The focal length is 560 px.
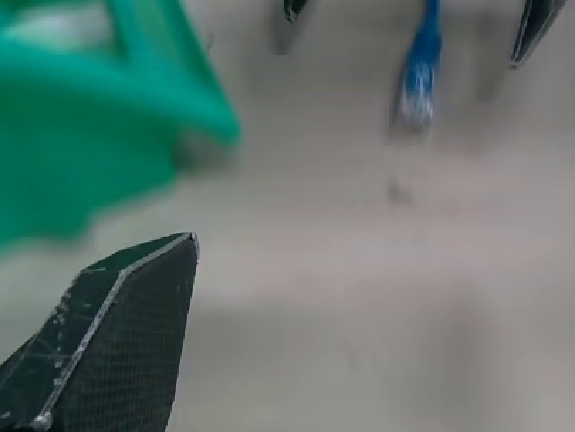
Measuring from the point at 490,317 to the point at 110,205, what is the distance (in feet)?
0.402

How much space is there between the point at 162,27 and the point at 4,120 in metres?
0.062

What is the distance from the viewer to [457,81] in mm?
186

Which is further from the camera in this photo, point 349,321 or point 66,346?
point 349,321

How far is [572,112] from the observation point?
6.74 inches

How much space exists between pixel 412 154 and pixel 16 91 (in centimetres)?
11.0

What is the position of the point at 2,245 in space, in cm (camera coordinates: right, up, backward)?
(-9.0, -0.9, -18.6)

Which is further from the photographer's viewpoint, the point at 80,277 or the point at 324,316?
the point at 324,316

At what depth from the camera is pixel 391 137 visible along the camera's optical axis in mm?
181

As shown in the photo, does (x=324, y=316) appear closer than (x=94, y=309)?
No

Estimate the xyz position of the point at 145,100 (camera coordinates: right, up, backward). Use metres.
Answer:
(-0.038, 0.031, -0.156)

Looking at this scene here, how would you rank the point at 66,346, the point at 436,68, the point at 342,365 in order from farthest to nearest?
the point at 436,68 > the point at 342,365 > the point at 66,346

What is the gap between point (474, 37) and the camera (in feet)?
0.635

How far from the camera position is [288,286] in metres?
0.155

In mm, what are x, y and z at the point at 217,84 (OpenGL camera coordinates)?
(-21, 41, -179)

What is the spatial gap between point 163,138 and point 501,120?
10.7cm

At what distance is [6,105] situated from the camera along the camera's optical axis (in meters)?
0.140

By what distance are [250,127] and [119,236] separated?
0.056 m

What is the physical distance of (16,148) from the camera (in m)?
0.154

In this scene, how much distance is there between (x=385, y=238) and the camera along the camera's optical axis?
0.161 m

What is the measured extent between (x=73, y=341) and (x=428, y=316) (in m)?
0.098

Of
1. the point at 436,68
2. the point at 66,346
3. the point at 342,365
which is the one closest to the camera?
the point at 66,346

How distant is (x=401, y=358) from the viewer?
0.137 m
